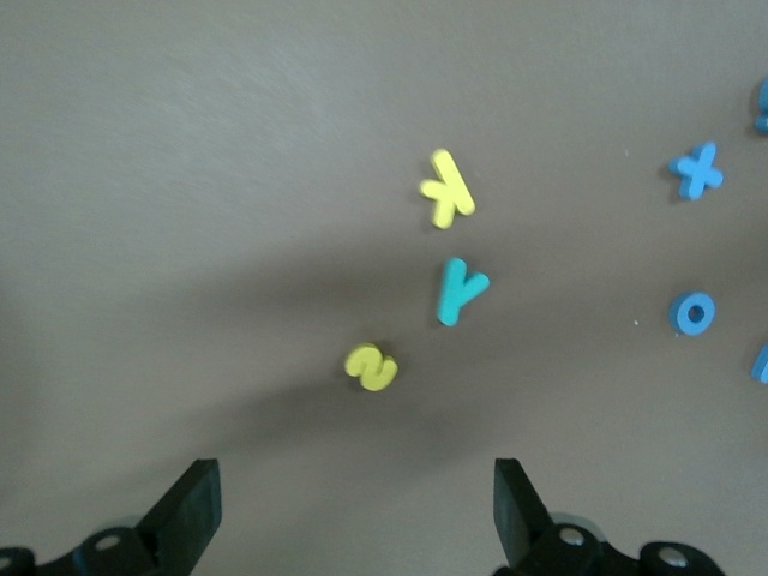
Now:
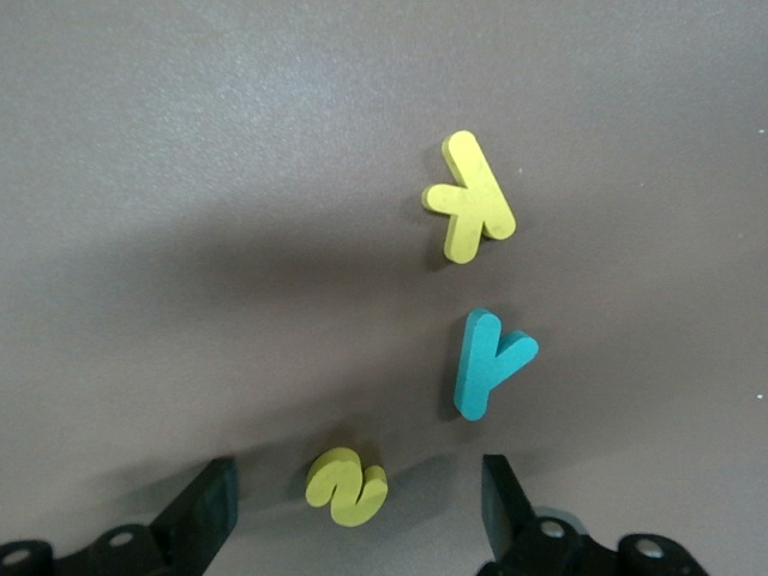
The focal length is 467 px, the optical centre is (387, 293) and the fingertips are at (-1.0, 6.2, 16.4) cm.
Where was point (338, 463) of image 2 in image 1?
[367, 349]
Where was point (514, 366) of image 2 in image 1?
[474, 292]
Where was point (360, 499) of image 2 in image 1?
[380, 373]
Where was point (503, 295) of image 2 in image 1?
[468, 249]
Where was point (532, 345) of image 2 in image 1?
[485, 279]
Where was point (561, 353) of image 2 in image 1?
[504, 287]
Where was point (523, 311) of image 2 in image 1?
[481, 259]
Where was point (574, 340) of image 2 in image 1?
[513, 279]
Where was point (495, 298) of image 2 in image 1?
[463, 250]
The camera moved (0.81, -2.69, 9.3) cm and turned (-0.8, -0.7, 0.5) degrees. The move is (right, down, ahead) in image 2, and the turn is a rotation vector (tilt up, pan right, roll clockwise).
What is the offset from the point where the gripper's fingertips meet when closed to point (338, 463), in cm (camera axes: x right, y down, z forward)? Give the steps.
Match in image 1: (367, 349)
Lens distortion: small
Without the rotation = (367, 349) rotated by (0.8, 0.7, -0.5) degrees = (373, 343)
Shift in y = 343 − 463 = -120 px
Pixels from centre = 343 − 293 = 50 px
Depth = (focal length × move down − pixels from centre × move ahead) / shift = (467 × (-2.69) − 50 × 9.3) / (-120) = (-1256.23 − 465) / (-120) = -1721.23 / (-120) = 14.3 cm
Right of the camera = (x − centre x) × depth / focal length = (338 − 387) × 14.3 / 467 = -1.5 cm
Down from the camera = (y − centre y) × depth / focal length = (463 − 293) × 14.3 / 467 = 5.2 cm
From the fingertips = (right, down, depth) − fingertips = (-1.5, 5.2, 14.3) − (-1.0, 6.2, 16.4) = (-0.5, -1.0, -2.1) cm
Between the fingers? maybe
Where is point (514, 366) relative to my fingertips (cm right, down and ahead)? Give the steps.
Match in image 1: (474, 292)
Lens distortion: small
Without the rotation = (474, 292) rotated by (0.8, 0.7, -0.5) degrees = (480, 285)
Shift in y = 285 − 366 = -81 px
Pixels from centre = 285 − 293 = -8 px
Depth = (focal length × move down − pixels from centre × move ahead) / shift = (467 × (-2.69) − (-8) × 9.3) / (-81) = (-1256.23 − (-74.4)) / (-81) = -1181.83 / (-81) = 14.6 cm
Right of the camera = (x − centre x) × depth / focal length = (514 − 387) × 14.6 / 467 = 4.0 cm
Down from the camera = (y − centre y) × depth / focal length = (366 − 293) × 14.6 / 467 = 2.3 cm
From the fingertips = (right, down, depth) − fingertips = (4.0, 2.3, 14.6) − (-1.0, 6.2, 16.4) = (5.0, -3.9, -1.8) cm
Between the fingers? no
